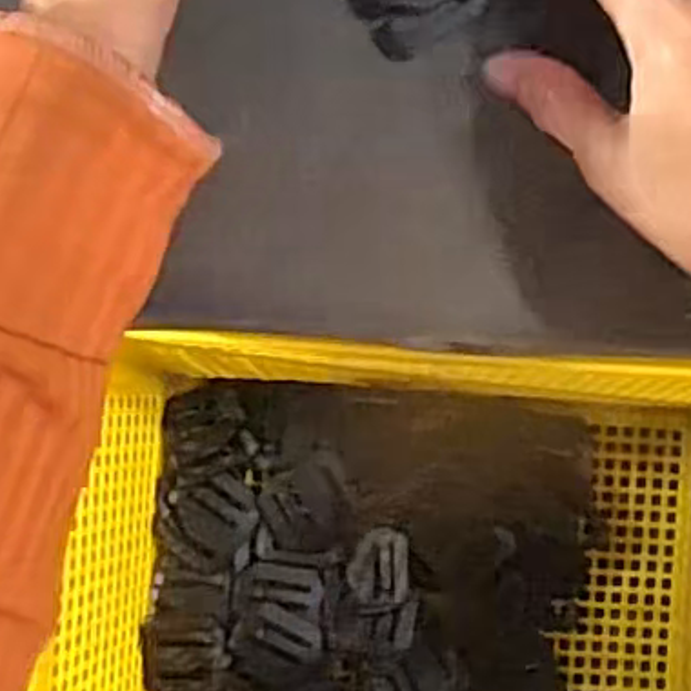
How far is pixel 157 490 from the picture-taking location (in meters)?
0.481

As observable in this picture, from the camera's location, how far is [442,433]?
46.9 centimetres

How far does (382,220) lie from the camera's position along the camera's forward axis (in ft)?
1.182

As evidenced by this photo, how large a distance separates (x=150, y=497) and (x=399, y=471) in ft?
0.369

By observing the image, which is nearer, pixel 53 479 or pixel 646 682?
pixel 53 479

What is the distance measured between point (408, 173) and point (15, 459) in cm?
15.6

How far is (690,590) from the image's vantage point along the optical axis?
47.2cm

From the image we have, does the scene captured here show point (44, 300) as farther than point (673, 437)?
No

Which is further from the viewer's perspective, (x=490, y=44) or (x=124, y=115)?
(x=490, y=44)

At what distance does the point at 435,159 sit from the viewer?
356 millimetres

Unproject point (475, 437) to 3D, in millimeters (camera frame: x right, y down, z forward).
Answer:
(59, 42, 470)

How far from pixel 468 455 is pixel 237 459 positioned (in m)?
0.104

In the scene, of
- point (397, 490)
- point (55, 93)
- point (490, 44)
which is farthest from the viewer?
point (397, 490)

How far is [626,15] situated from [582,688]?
1.027 feet

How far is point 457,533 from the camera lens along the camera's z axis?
1.543 ft

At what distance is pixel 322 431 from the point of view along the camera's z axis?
1.542ft

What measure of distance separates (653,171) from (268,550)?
25.6cm

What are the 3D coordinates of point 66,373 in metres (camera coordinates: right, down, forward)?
(-0.080, 0.008, 0.310)

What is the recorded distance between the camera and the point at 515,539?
472 millimetres

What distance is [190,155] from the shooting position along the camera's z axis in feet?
1.067

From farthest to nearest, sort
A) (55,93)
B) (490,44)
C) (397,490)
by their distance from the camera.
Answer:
1. (397,490)
2. (490,44)
3. (55,93)

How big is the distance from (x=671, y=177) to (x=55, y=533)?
0.696ft

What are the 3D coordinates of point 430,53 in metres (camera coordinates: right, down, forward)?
(0.029, -0.098, 0.350)
